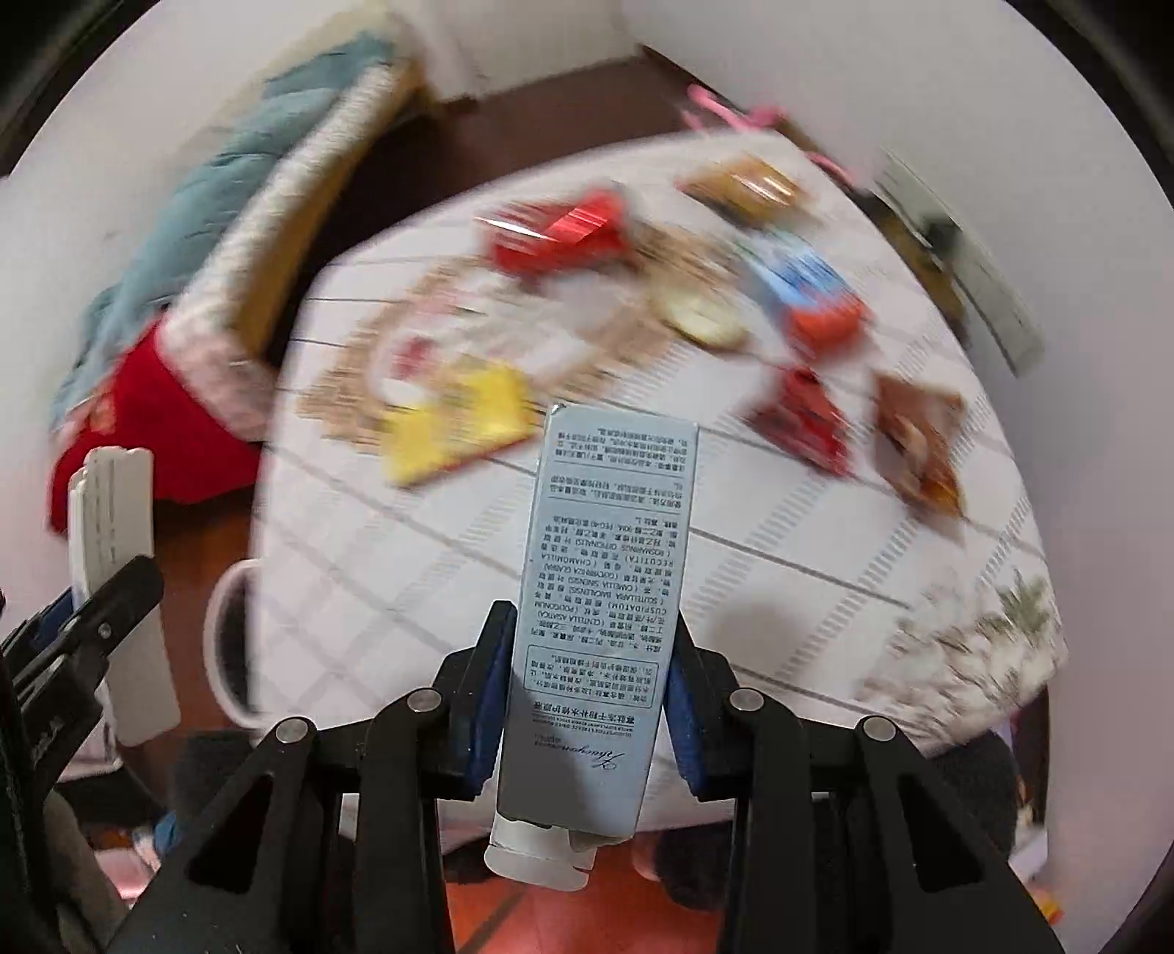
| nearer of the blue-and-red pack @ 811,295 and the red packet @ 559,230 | blue-and-red pack |
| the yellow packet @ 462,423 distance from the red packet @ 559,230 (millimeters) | 146 |
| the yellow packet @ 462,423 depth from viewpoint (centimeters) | 28 |
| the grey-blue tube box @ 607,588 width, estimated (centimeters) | 3 |
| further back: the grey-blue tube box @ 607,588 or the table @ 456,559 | table |
